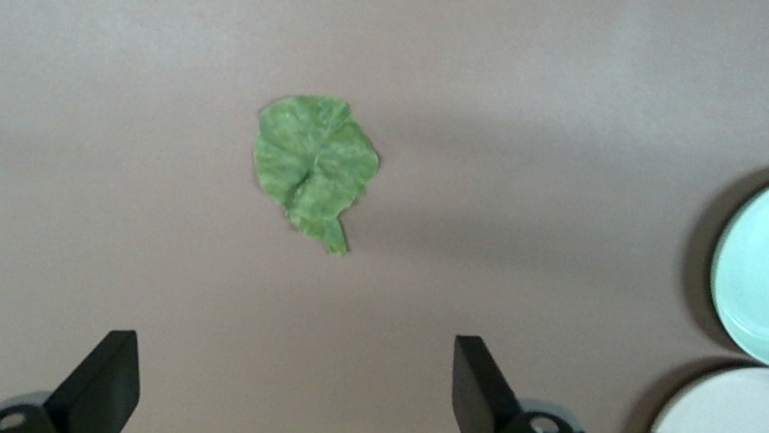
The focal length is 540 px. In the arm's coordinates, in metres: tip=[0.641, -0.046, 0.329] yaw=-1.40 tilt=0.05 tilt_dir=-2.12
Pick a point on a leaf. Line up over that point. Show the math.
Leaf: at (316, 159)
Spot straight below the gripper: (305, 184)
Gap right in the image ≈ 0.010 m
Gap up in the image ≈ 0.022 m
Image right, in the arm's axes = (cos(yaw), sin(yaw)) = (cos(-1.40), sin(-1.40)) = (0.170, -0.985)
Image up, in the arm's axes = (-sin(yaw), cos(yaw)) = (0.985, 0.170)
Move = gap right × image right + gap up × image up = 0.010 × (0.170, -0.985) + 0.022 × (0.985, 0.170) = (0.023, -0.006) m
Goal = tip + move = (0.641, -0.046) + (0.023, -0.006) = (0.664, -0.052) m
Length of the move = √(0.023² + (-0.006)²) = 0.024 m
Lined up before moving (within 0.02 m)? 0.024 ≥ 0.02, so no
